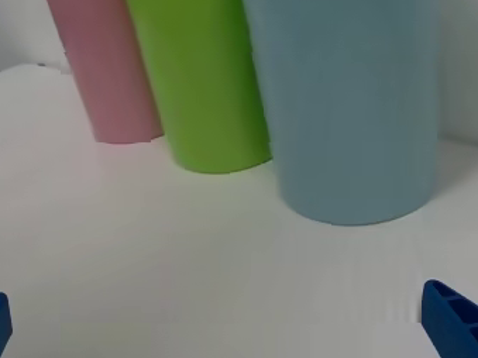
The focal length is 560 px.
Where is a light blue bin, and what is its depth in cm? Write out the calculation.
Pixel: (346, 52)
Opposite edges: (263, 95), (436, 60)
Size in the image = √((436 - 263)² + (95 - 60)²) = 177 px
Real size ≈ 14.0 cm
Depth = focal length × real size / size in the image = 560 × 14.0 / 177 = 44.3 cm
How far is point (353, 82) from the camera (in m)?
0.415
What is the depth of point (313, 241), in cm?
46.6
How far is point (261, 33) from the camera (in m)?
0.440
